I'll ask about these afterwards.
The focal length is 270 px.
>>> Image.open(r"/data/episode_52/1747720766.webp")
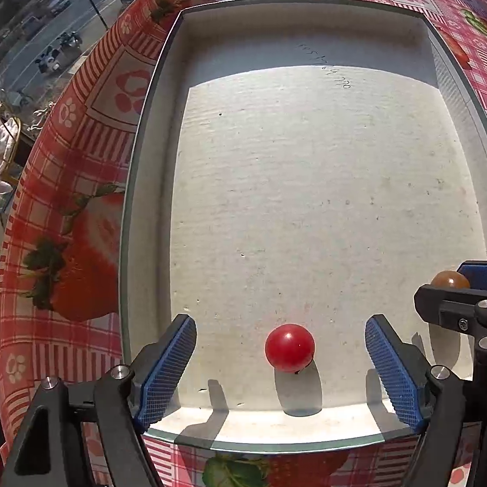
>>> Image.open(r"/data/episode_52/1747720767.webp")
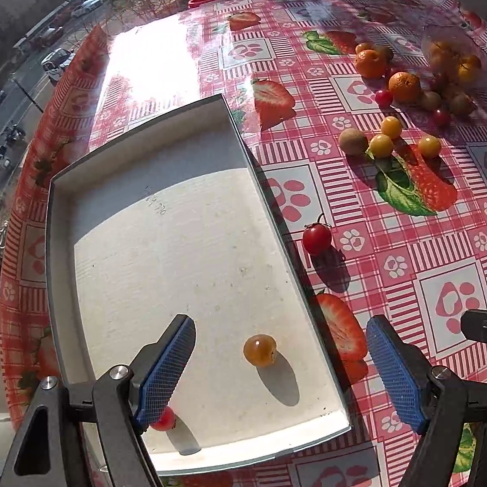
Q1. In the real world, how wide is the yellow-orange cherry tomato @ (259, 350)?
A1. 2.3cm

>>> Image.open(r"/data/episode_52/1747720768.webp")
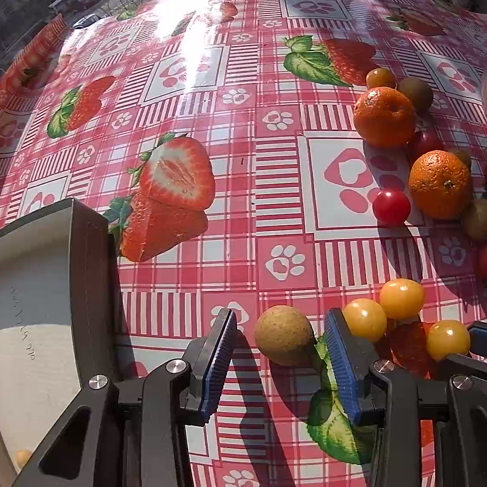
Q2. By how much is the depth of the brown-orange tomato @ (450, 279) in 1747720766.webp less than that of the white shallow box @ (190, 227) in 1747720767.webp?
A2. 9.6cm

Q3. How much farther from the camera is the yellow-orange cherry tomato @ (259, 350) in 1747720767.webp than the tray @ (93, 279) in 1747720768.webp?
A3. 4.8cm

